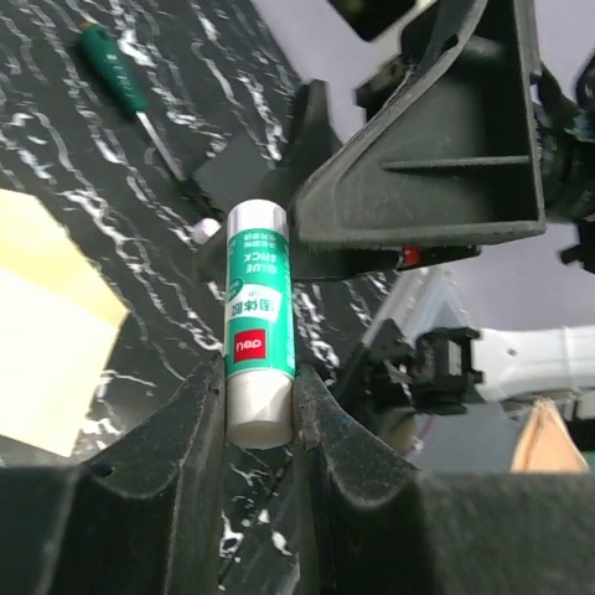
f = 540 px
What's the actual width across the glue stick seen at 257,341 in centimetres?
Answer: 1.8 centimetres.
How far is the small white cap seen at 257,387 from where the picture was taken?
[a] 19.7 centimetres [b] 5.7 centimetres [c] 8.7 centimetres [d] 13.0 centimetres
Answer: d
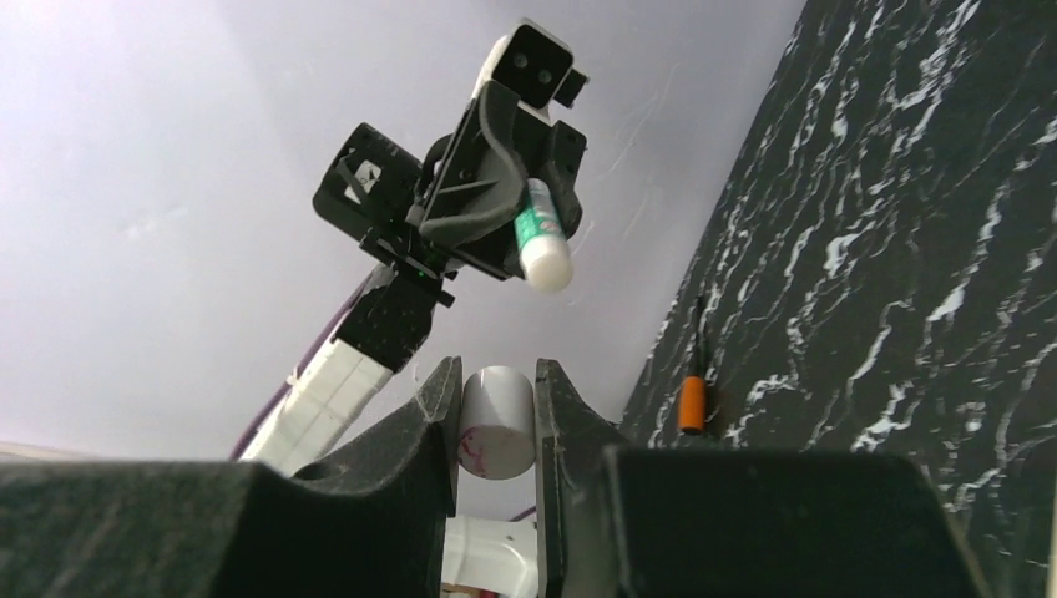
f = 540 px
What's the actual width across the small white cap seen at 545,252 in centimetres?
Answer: 1.8 centimetres.
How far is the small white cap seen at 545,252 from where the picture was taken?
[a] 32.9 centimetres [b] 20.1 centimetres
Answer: b
